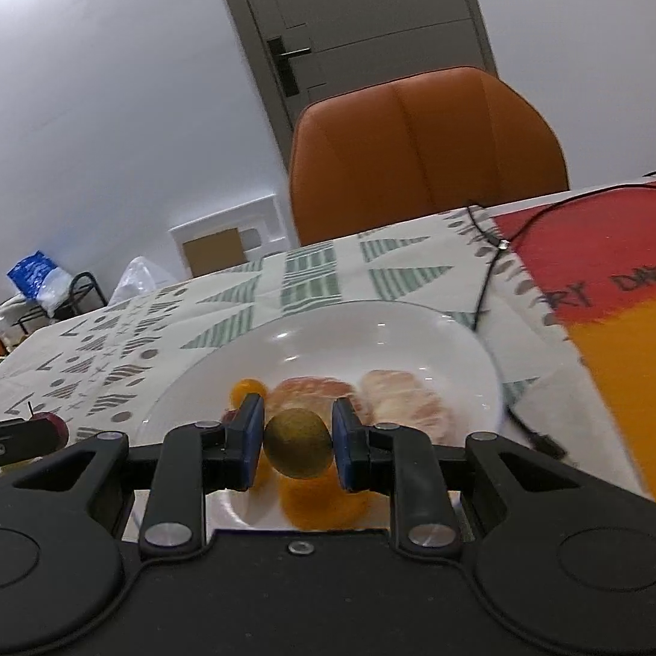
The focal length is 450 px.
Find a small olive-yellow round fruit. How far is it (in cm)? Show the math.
Position in the image: (298, 444)
Endpoints: (295, 407), (300, 480)
Apparent span = sqrt((300 - 295)^2 + (480 - 407)^2) = 73 px
Physical span: about 2.0 cm
Distance = focal length * physical span / apparent span = 450 * 2.0 / 73 = 12.3 cm
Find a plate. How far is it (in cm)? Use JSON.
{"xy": [349, 321], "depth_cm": 29.9}
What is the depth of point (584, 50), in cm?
82.0
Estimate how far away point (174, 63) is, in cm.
150.4
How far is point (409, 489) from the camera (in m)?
0.07
